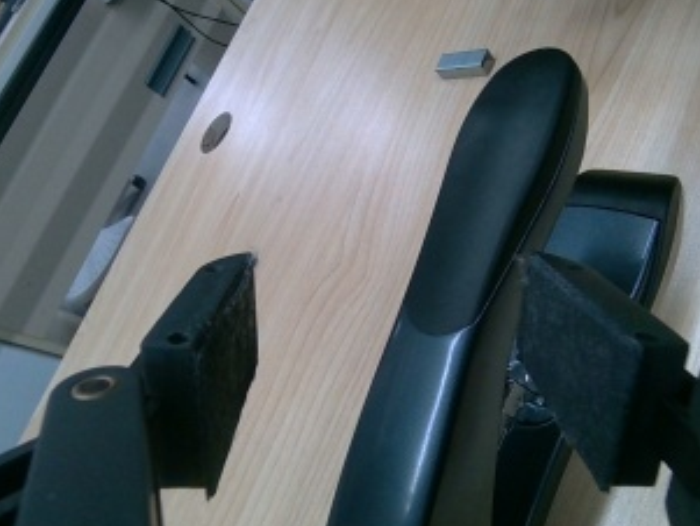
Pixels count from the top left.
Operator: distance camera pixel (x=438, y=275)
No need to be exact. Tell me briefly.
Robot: Around 150mm.
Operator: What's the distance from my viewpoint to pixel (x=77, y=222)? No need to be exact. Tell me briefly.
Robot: About 1422mm.
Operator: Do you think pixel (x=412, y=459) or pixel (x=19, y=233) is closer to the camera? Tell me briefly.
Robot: The closer one is pixel (x=412, y=459).
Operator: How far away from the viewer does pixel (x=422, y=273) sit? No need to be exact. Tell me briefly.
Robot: Somewhere near 155mm.
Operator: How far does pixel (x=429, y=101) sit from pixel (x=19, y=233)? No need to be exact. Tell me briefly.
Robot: approx 1354mm
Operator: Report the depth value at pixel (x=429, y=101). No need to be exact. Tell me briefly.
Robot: Around 333mm.
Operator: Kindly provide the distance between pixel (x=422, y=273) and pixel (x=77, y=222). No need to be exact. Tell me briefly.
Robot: My estimate is 1505mm.
